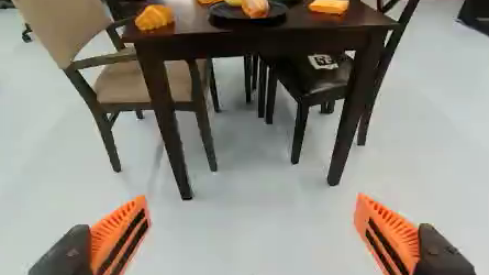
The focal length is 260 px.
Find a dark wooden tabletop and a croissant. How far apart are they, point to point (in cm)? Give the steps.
Dark wooden tabletop: at (221, 41), depth ≈ 74.4 cm
Croissant: at (154, 18), depth ≈ 72.0 cm
Difference in the image plane ≈ 19.0 cm
Depth difference = 74.4 - 72.0 = 2.4 cm
Straight-line distance = sqrt(difference in the image plane^2 + depth difference^2) = sqrt(19.0^2 + 2.4^2) = 19.2 cm
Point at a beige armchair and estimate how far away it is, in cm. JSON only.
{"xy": [62, 1], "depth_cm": 92.5}
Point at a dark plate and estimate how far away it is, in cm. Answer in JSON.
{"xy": [269, 18], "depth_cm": 77.5}
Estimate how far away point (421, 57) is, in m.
2.389
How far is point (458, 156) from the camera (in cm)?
143.2
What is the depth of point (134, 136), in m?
1.521
